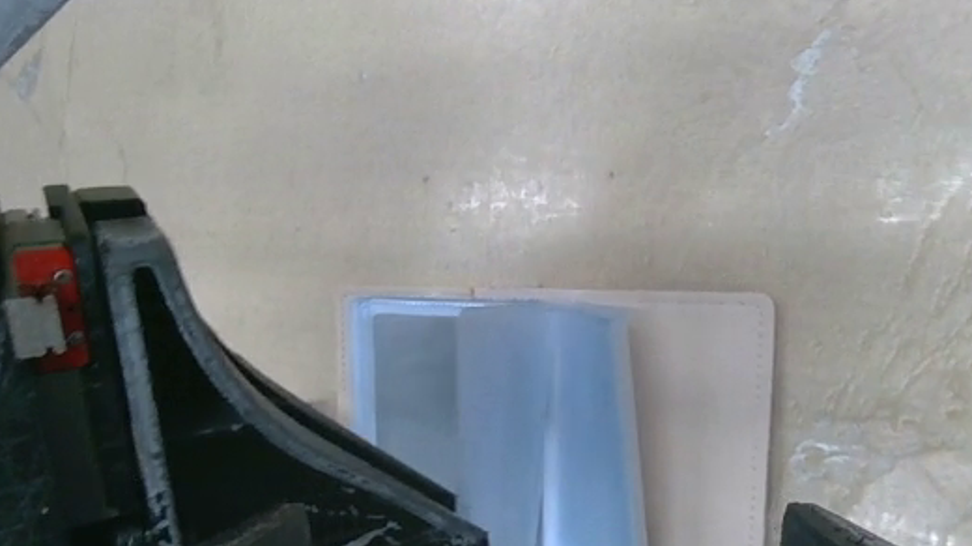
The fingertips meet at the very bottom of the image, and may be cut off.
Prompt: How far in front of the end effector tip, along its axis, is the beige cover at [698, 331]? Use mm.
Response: 97 mm

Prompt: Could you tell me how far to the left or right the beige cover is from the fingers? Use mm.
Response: right 46 mm

